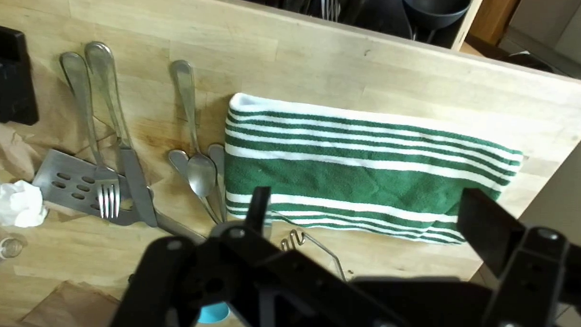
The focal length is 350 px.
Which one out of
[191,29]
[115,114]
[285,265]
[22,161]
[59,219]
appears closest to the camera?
[285,265]

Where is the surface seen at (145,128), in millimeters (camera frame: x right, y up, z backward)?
(-164, 39, -402)

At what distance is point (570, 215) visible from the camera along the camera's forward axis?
32.43 inches

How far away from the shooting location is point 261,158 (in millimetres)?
395

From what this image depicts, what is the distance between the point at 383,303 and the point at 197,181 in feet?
1.225

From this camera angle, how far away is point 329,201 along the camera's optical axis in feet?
1.443

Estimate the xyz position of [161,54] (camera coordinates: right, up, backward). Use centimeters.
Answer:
(-12.8, 10.9, -35.3)

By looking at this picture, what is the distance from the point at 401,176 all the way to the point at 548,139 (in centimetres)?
17.0

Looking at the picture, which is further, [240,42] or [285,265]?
[240,42]

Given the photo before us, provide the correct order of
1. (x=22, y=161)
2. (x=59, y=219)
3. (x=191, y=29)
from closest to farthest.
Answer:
1. (x=191, y=29)
2. (x=22, y=161)
3. (x=59, y=219)

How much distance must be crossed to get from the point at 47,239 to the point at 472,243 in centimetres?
56.8

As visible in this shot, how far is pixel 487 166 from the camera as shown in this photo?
1.274ft

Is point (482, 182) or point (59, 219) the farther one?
point (59, 219)

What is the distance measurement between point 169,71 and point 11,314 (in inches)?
22.63

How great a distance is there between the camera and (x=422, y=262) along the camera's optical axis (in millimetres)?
531

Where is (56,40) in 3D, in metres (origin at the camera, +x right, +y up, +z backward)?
(-0.228, 0.120, -0.348)

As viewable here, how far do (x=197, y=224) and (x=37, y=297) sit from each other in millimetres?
340

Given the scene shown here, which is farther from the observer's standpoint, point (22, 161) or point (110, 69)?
point (22, 161)

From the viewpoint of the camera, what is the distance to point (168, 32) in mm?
341

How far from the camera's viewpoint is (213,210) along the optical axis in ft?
1.529

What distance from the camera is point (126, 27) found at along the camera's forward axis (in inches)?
13.36

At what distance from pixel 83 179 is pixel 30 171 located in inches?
2.25

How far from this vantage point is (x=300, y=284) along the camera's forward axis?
85mm
